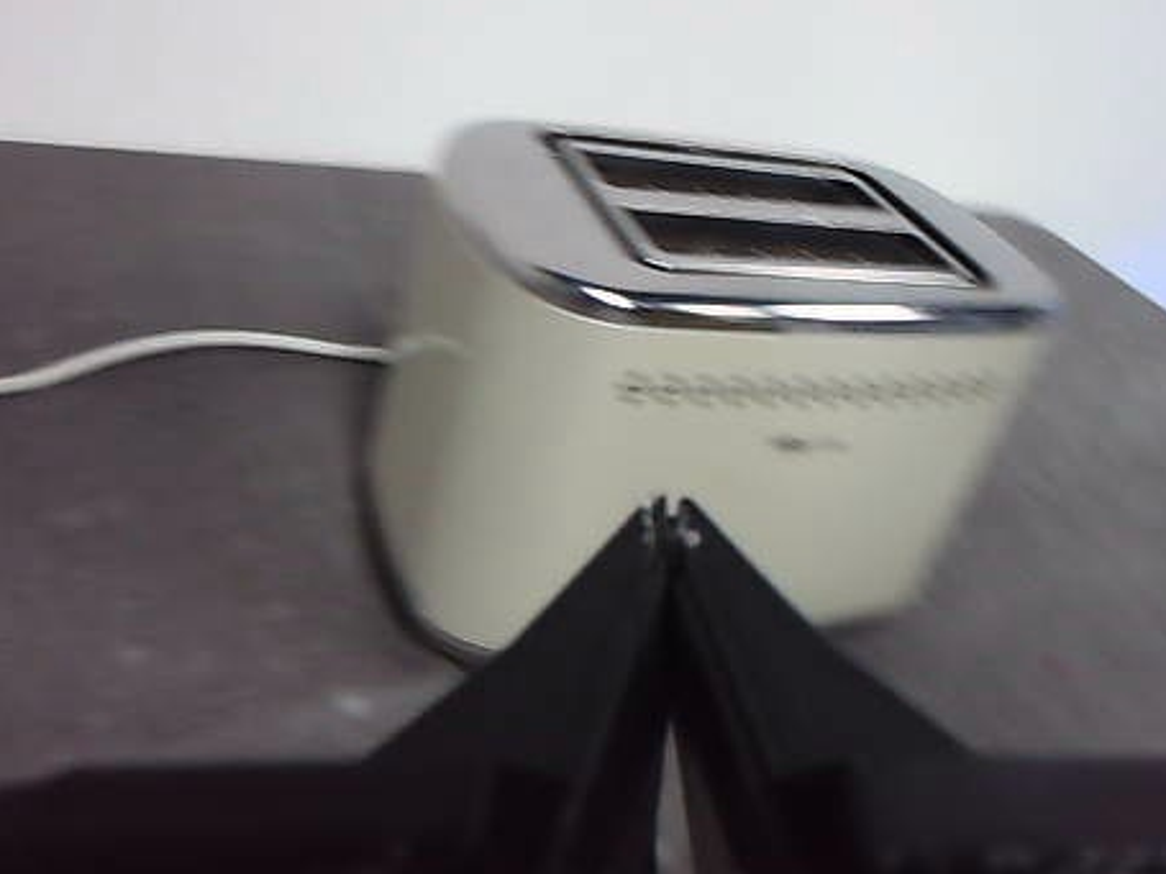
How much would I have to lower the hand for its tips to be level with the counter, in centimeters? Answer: 26.4cm.
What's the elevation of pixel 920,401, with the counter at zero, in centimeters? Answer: 14.4cm.
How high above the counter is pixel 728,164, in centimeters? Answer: 17.7cm.
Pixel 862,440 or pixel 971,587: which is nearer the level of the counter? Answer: Pixel 971,587.
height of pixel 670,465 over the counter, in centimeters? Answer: 11.6cm.
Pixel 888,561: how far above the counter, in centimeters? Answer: 5.8cm.
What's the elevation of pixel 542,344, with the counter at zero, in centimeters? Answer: 15.7cm.
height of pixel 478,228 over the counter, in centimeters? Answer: 17.6cm.
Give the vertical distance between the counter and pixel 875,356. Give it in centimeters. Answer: 16.5cm.
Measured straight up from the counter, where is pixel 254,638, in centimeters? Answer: 0.0cm.
